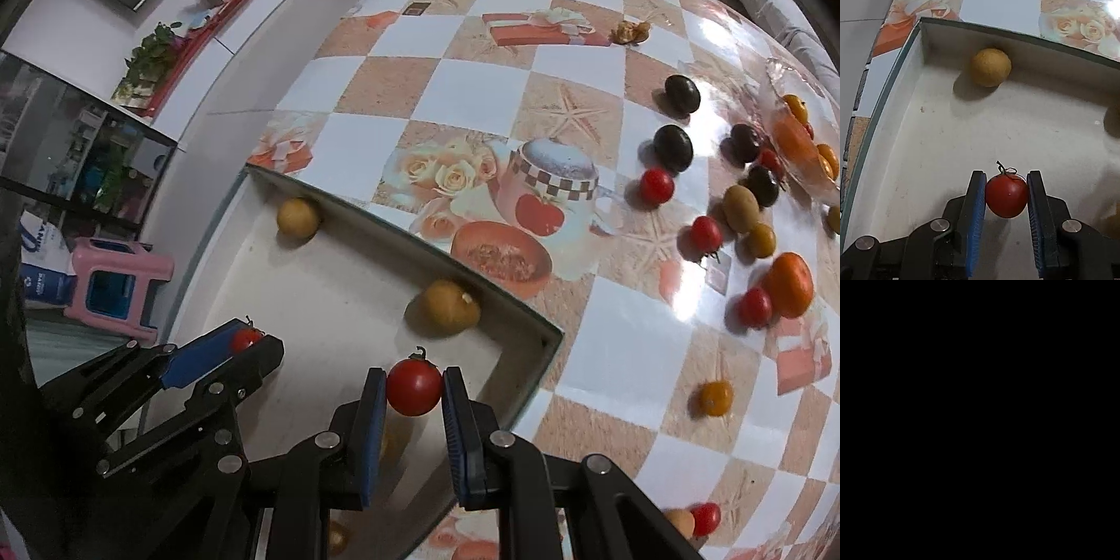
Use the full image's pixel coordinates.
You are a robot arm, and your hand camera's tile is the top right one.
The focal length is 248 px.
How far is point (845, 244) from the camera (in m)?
0.107
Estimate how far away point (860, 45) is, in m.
0.819
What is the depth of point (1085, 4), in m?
0.197
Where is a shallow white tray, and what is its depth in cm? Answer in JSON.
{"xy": [1045, 43], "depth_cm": 14.6}
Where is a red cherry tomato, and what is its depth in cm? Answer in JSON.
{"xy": [1007, 197], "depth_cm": 11.1}
